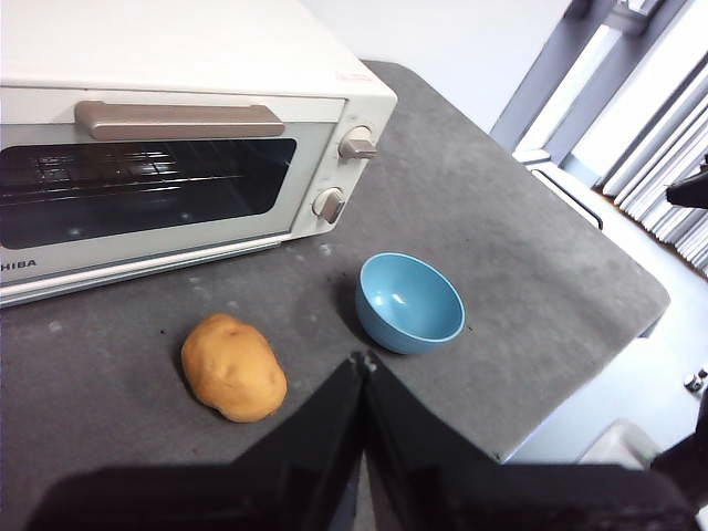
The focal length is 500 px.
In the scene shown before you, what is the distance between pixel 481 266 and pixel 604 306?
218 millimetres

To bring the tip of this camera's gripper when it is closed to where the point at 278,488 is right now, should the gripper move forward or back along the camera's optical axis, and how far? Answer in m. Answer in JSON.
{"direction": "back", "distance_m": 0.069}

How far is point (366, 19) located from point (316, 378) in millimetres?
839

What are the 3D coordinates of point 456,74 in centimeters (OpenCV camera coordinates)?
(26.1, -53.1, 139.7)

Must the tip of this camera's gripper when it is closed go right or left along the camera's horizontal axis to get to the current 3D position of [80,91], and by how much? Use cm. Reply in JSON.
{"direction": "left", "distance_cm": 16.5}

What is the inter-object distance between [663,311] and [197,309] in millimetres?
749

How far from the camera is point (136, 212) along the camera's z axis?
0.393m

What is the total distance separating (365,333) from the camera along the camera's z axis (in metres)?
0.529

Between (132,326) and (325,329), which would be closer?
(132,326)

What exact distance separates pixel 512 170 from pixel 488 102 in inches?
29.09

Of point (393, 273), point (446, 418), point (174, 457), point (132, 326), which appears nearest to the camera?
point (174, 457)

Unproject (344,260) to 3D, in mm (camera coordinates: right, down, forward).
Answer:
(-21, -7, 600)

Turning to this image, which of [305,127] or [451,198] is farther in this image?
[451,198]

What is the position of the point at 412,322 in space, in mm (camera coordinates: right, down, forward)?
(55, 62, 551)

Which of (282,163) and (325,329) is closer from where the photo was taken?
(282,163)

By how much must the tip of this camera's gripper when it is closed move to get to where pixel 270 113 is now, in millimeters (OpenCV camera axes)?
(-69, -143, 251)

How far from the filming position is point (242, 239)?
49.8 cm

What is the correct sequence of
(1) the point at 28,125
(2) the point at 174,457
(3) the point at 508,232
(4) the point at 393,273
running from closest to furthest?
(1) the point at 28,125
(2) the point at 174,457
(4) the point at 393,273
(3) the point at 508,232

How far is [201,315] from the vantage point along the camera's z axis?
46.1 centimetres

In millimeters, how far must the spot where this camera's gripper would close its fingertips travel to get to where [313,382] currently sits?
348

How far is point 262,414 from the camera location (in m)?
0.388

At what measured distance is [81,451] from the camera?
13.50 inches

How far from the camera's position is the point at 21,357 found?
0.370 meters

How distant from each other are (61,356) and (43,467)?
8.6 cm

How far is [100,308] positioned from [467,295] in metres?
0.419

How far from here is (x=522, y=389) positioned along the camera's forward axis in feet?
1.851

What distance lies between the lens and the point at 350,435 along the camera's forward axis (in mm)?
99
